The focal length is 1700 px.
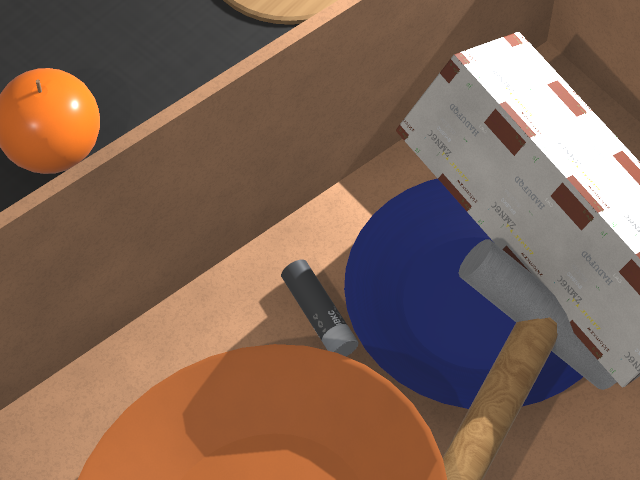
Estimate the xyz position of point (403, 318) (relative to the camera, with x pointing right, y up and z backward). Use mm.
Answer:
(51, -48, -1032)

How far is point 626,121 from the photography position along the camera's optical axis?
3.671ft

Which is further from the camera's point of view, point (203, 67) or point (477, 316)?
point (203, 67)

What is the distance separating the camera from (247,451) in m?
0.961

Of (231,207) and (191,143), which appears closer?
(191,143)

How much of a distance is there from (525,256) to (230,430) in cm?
19.5

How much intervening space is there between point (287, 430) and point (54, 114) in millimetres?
253

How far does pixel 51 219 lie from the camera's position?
0.899m

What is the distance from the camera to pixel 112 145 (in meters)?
0.902

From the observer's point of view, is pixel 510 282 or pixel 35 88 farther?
pixel 35 88

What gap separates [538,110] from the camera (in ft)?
3.166

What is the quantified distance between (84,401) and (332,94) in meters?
0.234

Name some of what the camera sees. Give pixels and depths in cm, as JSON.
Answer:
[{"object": "battery", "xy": [319, 308], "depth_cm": 102.1}]

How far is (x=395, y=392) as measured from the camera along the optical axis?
0.934 meters

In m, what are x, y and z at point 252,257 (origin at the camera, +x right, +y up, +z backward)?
(-0.042, -0.011, -1.061)

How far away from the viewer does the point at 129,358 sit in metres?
1.022

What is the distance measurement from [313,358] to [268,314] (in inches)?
3.38

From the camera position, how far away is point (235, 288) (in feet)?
3.442
